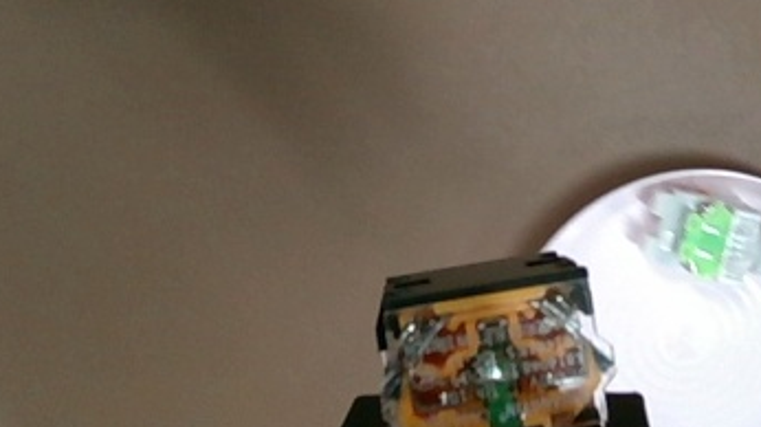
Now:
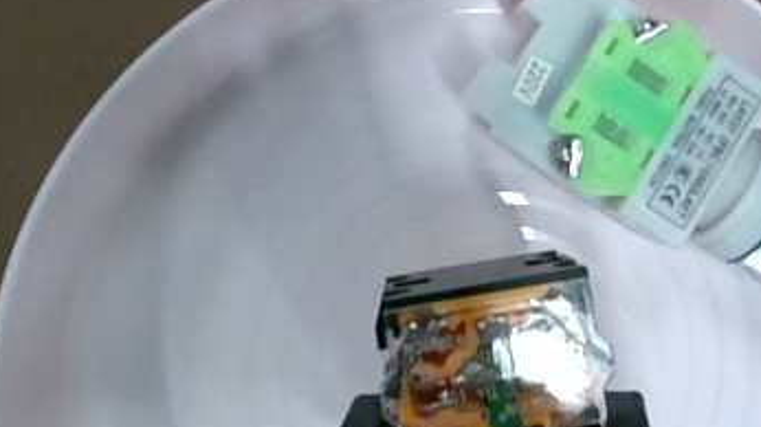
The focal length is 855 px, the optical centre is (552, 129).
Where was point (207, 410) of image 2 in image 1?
hidden
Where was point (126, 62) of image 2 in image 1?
hidden
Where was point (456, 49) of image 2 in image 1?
[632, 229]
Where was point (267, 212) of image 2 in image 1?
hidden
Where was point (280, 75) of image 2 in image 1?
hidden
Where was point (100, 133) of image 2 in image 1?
hidden
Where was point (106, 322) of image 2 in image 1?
hidden
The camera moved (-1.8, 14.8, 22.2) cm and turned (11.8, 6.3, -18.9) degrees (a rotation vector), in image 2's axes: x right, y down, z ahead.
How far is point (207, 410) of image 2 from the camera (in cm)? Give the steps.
Match in image 1: hidden, so can't triangulate
Estimated depth ≈ 16.4 cm
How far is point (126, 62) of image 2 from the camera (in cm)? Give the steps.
Match in image 1: hidden, so can't triangulate
Estimated depth ≈ 16.4 cm
